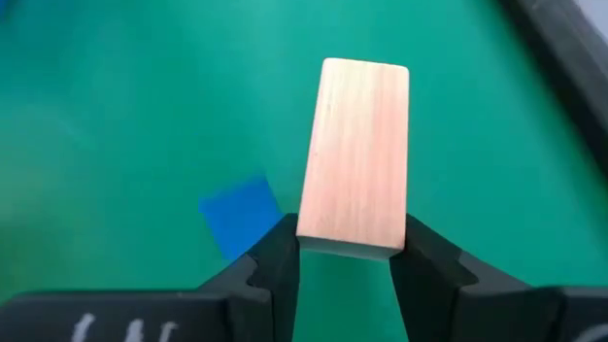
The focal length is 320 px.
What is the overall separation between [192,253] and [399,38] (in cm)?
17.2

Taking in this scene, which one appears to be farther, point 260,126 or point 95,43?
point 95,43

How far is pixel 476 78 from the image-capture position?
0.593 ft

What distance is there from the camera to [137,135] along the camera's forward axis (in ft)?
0.567

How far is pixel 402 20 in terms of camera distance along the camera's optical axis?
202 mm

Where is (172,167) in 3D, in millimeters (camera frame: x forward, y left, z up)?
(164, 68, 2)

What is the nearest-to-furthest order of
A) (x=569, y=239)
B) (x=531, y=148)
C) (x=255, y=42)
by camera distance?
1. (x=569, y=239)
2. (x=531, y=148)
3. (x=255, y=42)

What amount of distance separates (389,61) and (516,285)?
0.157 meters

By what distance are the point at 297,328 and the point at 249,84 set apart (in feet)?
0.435

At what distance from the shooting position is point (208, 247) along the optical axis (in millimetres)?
146

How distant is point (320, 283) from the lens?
0.137 m

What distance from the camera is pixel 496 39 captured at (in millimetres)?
193

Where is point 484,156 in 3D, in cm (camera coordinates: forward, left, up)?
(15.9, -9.3, 0.7)

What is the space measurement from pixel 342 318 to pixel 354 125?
0.084m

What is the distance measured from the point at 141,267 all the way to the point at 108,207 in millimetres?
37

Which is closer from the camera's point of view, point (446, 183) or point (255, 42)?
point (446, 183)

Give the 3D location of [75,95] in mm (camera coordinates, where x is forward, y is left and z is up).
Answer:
(186, 135, 45)

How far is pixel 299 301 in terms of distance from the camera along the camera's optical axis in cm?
13.4

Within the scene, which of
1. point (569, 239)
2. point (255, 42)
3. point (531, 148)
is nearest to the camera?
point (569, 239)

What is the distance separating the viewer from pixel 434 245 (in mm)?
77

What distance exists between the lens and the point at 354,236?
0.266 ft

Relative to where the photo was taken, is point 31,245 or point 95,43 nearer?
point 31,245

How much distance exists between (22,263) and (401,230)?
17.1 centimetres
